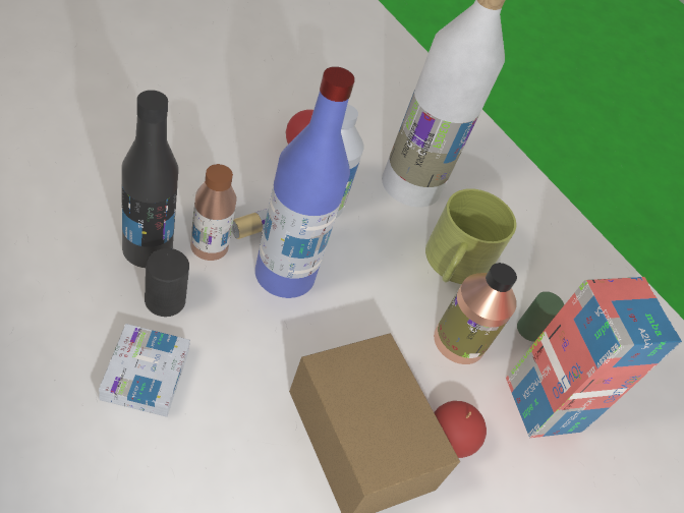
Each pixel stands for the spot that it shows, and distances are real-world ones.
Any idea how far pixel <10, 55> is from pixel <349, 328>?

about 64.0 centimeters

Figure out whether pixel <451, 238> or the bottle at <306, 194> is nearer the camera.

the bottle at <306, 194>

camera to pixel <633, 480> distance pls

about 83.0 centimeters

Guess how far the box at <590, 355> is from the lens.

about 72.5 centimeters

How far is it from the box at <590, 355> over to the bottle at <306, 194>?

about 32.0 centimeters

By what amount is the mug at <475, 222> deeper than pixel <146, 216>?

about 20.0 centimeters

